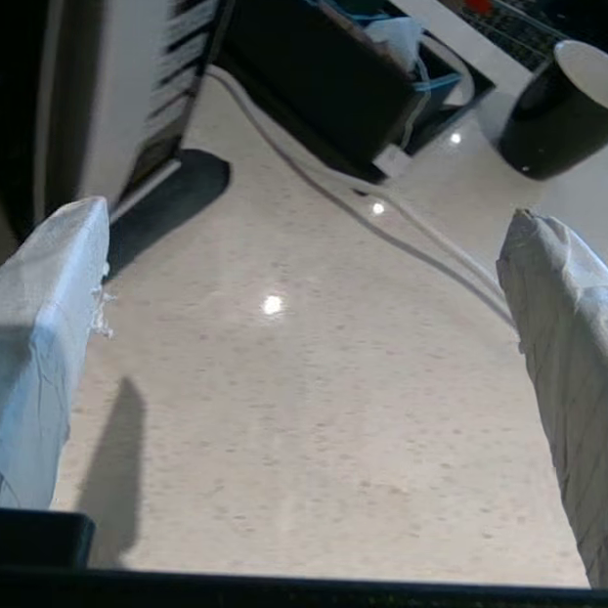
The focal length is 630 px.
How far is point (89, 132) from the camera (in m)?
0.217
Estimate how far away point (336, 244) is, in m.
0.452
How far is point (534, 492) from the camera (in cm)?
38.2
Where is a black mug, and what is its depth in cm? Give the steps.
Pixel: (571, 108)
Opposite edges: (526, 85), (607, 145)
Span in pixels = sqrt((607 - 526)^2 + (145 - 85)^2) = 101 px
Physical span: about 8.6 cm
Depth = focal length * physical span / span in pixels = 630 * 8.6 / 101 = 53.6 cm
